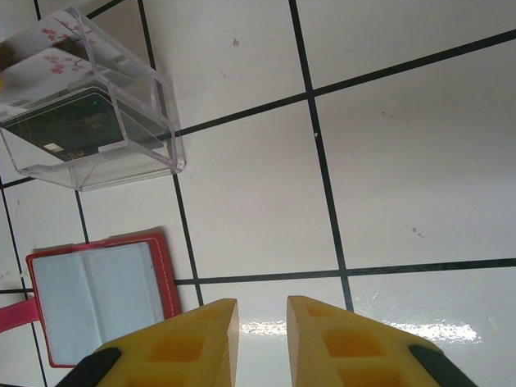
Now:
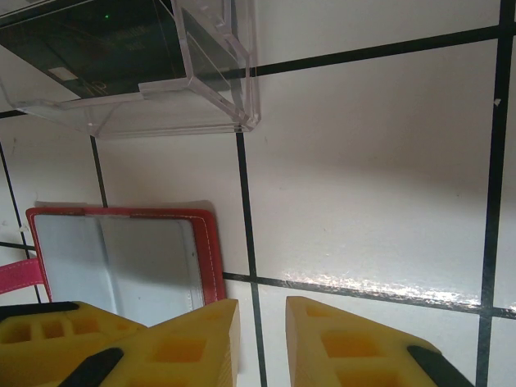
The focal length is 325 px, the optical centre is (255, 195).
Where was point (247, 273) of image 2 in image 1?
[191, 277]
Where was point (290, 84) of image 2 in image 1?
[201, 139]
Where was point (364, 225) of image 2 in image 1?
[259, 226]
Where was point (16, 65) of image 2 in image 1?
[22, 145]
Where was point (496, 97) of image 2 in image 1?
[315, 132]
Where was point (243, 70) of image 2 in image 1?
[170, 133]
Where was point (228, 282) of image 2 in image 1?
[179, 287]
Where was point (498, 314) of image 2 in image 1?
[351, 274]
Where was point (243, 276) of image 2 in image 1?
[189, 280]
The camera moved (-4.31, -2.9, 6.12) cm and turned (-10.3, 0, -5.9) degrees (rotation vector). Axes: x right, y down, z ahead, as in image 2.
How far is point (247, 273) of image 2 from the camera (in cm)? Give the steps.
Same point in image 1: (191, 277)
Lens distortion: small
With the camera's turn undone = (191, 277) rotated by (10.3, 0, 5.9) degrees = (188, 210)
Parallax in y = 210 - 273 = -63 px
Pixels from centre = 210 - 195 = 15 px
Depth = (focal length * move down - pixels from centre * move ahead) / parallax = (325 * (-2.9) - 15 * 6.12) / (-63) = (-942.5 - 91.8) / (-63) = -1034.3 / (-63) = 16.4 cm
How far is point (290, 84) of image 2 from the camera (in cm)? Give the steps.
Same point in image 1: (201, 139)
Lens distortion: small
With the camera's turn undone = (201, 139) rotated by (10.3, 0, 5.9) degrees = (208, 71)
Parallax in x = 208 - 290 = -82 px
Pixels from centre = 208 - 255 = -47 px
Depth = (focal length * move right - pixels from centre * move ahead) / parallax = (325 * (-4.31) - (-47) * 6.12) / (-82) = (-1400.75 - (-287.64)) / (-82) = -1113.11 / (-82) = 13.6 cm
